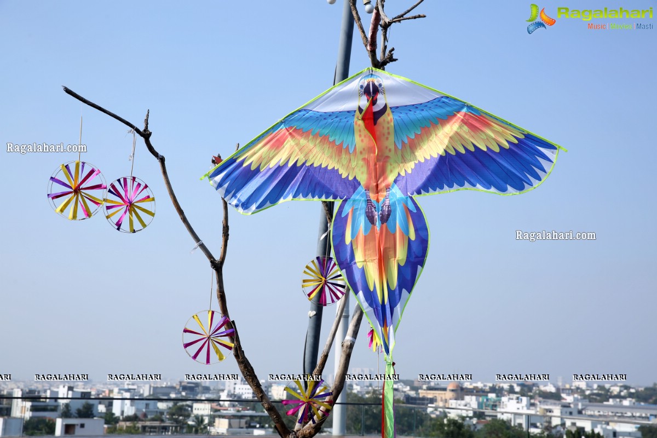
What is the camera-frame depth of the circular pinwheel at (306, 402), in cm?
396.1
